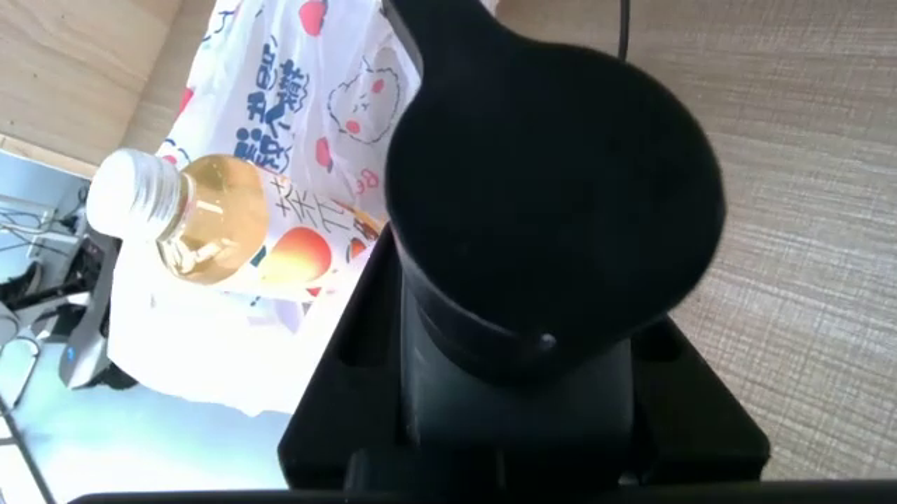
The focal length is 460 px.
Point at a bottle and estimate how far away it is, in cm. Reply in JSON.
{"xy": [254, 237], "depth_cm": 23.0}
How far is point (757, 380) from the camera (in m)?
0.204
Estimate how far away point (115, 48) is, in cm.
59.9
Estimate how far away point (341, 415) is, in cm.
7.5
